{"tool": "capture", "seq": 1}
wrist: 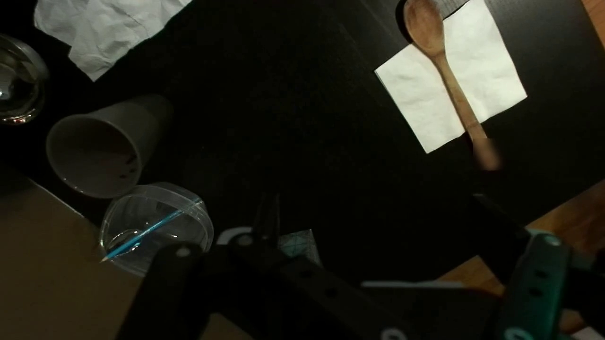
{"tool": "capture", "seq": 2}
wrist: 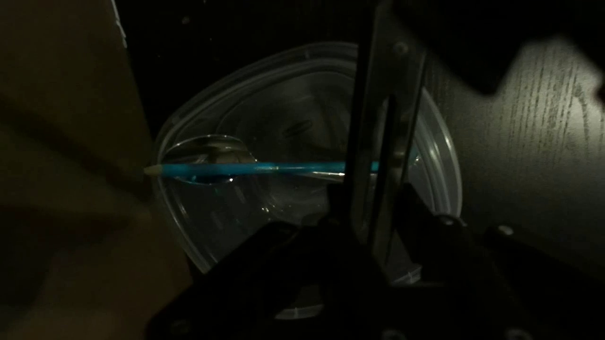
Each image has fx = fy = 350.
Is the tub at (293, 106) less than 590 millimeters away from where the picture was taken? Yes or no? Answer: yes
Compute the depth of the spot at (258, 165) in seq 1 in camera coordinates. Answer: 575 millimeters
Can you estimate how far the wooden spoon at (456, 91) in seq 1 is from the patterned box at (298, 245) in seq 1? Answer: 366 millimeters
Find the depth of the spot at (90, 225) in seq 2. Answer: 214 millimeters
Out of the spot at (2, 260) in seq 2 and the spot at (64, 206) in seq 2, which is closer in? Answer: the spot at (2, 260) in seq 2
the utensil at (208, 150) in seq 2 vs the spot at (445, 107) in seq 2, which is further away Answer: the spot at (445, 107) in seq 2
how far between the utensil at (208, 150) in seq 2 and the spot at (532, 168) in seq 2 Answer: 247 millimeters
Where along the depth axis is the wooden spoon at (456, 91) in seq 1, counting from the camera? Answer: 520 millimeters
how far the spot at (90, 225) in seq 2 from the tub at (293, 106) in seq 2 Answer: 159 millimeters
